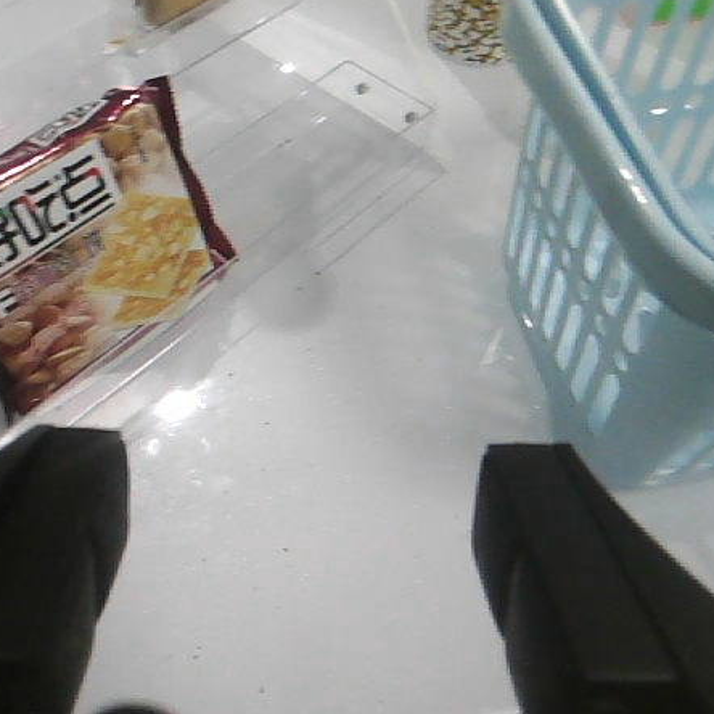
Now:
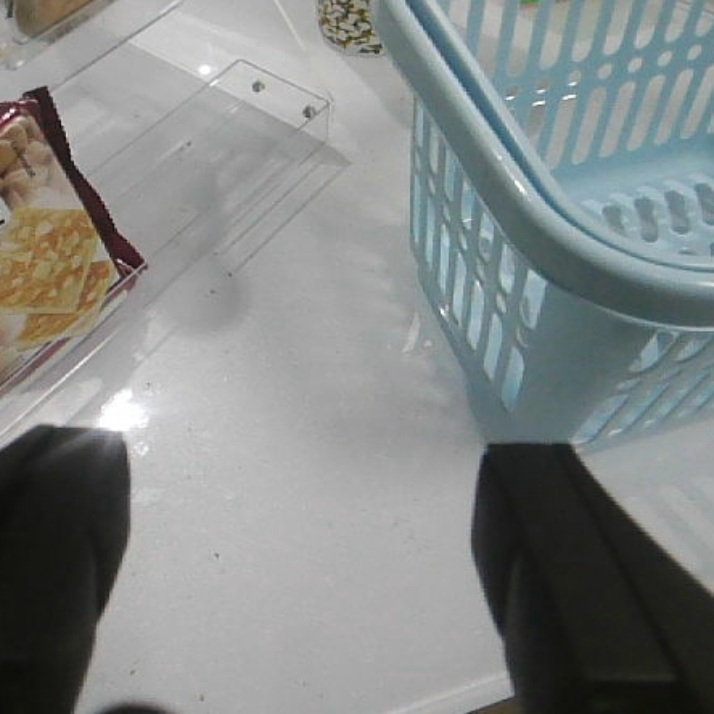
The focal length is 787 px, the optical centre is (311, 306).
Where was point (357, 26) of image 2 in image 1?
[467, 34]
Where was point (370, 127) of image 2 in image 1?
[470, 138]
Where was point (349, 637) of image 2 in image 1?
[414, 647]
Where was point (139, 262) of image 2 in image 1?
[232, 254]
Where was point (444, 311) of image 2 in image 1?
[533, 327]
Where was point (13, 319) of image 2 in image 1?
[111, 299]
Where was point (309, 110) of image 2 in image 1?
[411, 115]
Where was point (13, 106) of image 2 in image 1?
[135, 93]
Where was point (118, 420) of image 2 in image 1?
[198, 407]
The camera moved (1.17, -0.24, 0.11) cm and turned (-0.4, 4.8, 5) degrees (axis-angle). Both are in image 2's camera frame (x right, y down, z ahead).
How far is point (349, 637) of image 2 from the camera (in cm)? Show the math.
Match in image 1: (414, 647)
Lens distortion: small
With the camera's turn undone = (414, 647) rotated by (0.4, -4.8, -5) degrees = (376, 630)
Parallax in x = 376 − 349 = 27 px
Pixels from centre = 376 − 311 = 65 px
Depth = (focal length × move right − pixels from centre × move ahead) / parallax = (787 × 1.17 − 65 × 0.11) / 27 = (920.79 − 7.15) / 27 = 913.64 / 27 = 33.8 cm
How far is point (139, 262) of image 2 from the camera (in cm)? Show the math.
Match in image 1: (232, 254)
Lens distortion: small
With the camera's turn undone = (232, 254) rotated by (0.4, -4.8, -5) degrees = (160, 258)
Parallax in x = 160 − 139 = 21 px
Pixels from centre = 160 − 311 = -151 px
Depth = (focal length × move right − pixels from centre × move ahead) / parallax = (787 × 1.17 − (-151) × 0.11) / 21 = (920.79 − (-16.61)) / 21 = 937.4 / 21 = 44.6 cm
